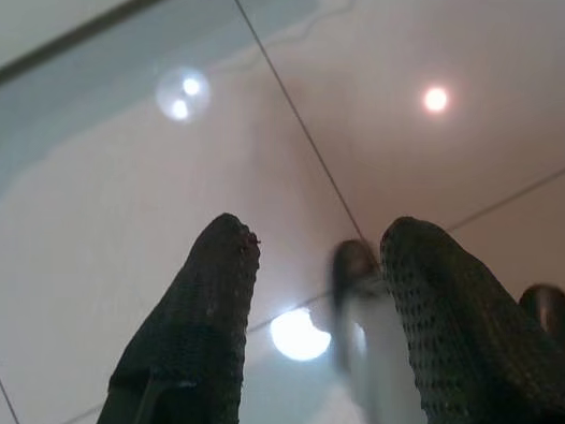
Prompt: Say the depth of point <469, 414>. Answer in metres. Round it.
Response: 0.06 metres from the camera.

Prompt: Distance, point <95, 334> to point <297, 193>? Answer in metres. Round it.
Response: Somewhere around 0.35 metres.

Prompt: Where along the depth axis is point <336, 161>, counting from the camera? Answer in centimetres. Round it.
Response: Its depth is about 62 centimetres.

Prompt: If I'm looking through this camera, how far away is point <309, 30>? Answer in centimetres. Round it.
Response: 63 centimetres or so.

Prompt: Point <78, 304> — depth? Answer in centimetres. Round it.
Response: Maybe 61 centimetres.

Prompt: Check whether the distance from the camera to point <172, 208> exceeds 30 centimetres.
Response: Yes.

